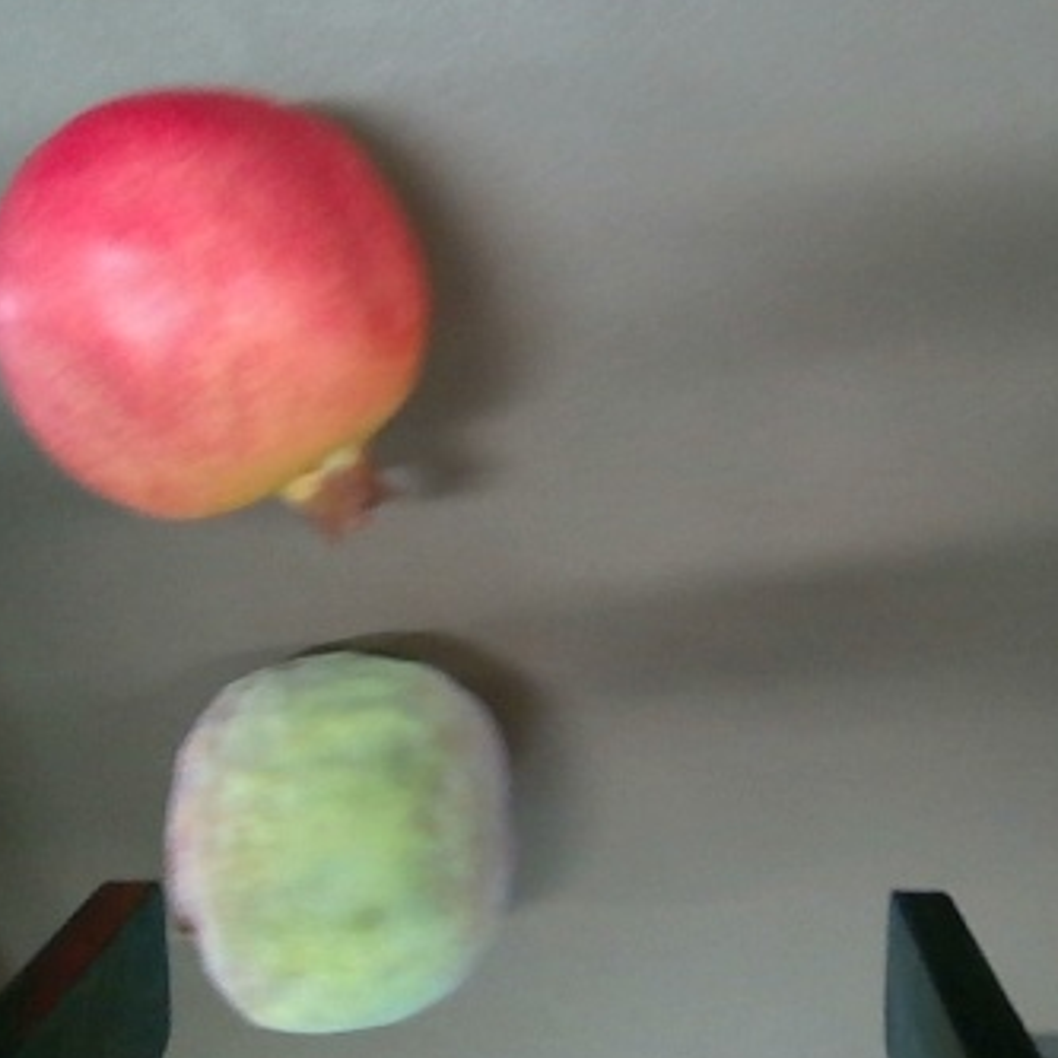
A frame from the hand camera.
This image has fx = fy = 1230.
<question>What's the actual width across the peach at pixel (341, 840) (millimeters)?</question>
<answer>About 70 millimeters.</answer>
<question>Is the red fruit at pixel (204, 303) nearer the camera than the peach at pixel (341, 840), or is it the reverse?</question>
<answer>The red fruit.</answer>
